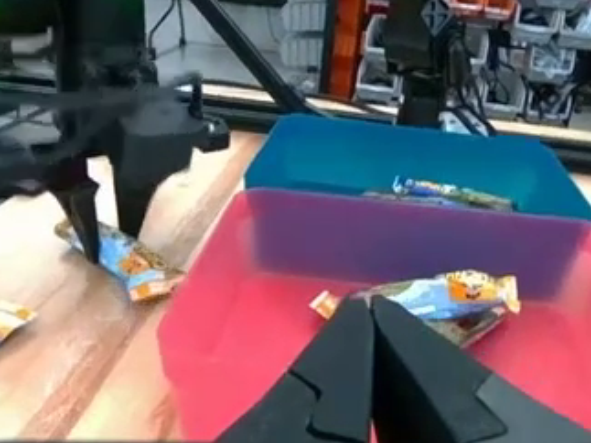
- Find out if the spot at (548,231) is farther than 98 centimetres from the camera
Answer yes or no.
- No
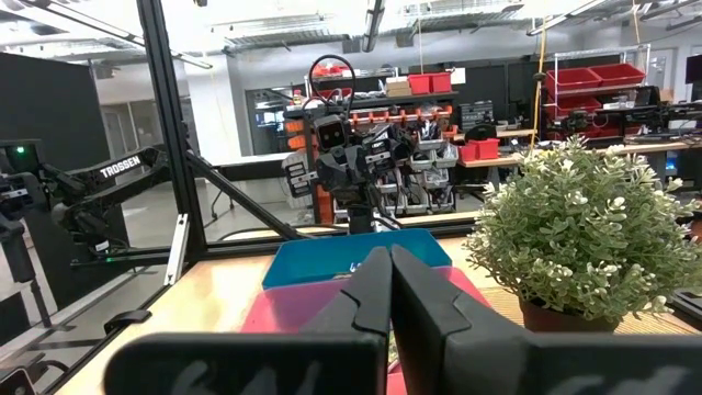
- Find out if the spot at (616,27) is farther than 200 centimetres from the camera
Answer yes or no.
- Yes
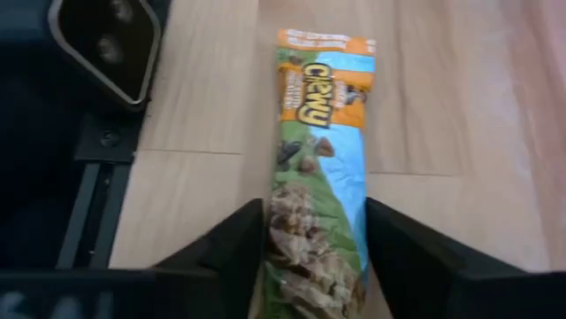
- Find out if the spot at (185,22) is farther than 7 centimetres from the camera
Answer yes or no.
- Yes
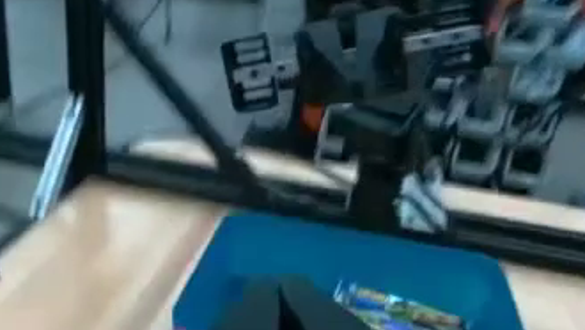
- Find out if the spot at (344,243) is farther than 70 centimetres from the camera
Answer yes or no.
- No
